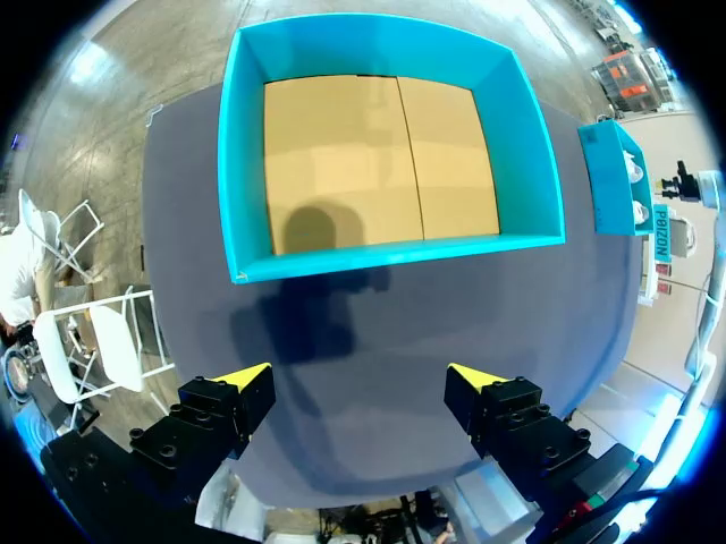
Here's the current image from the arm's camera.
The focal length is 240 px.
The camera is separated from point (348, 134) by 296 millimetres.
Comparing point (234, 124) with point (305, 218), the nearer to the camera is point (234, 124).
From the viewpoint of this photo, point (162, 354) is 987 millimetres away.
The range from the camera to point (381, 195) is 318 millimetres.
